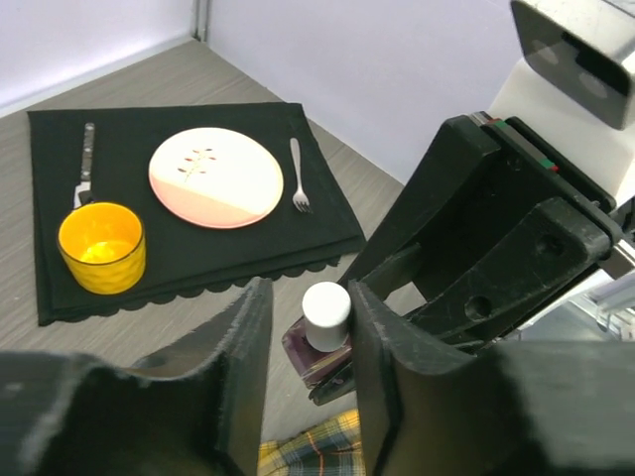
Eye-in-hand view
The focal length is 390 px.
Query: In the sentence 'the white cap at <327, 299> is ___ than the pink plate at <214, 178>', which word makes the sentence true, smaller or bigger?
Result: Smaller.
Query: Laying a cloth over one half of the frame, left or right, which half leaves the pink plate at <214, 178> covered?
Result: Left.
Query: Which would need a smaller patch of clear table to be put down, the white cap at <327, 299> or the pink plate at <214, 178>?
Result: The white cap.
